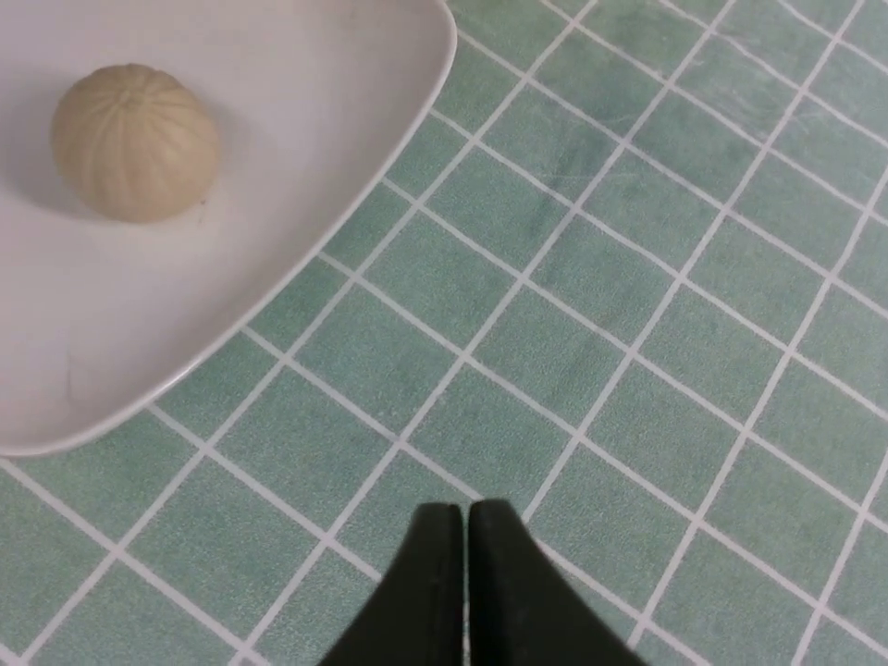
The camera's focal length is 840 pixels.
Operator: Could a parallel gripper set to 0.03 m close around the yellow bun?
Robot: no
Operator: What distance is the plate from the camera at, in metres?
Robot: 0.276
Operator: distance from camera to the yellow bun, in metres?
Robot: 0.263
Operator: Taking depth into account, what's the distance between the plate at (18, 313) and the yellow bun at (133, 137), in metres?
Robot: 0.070
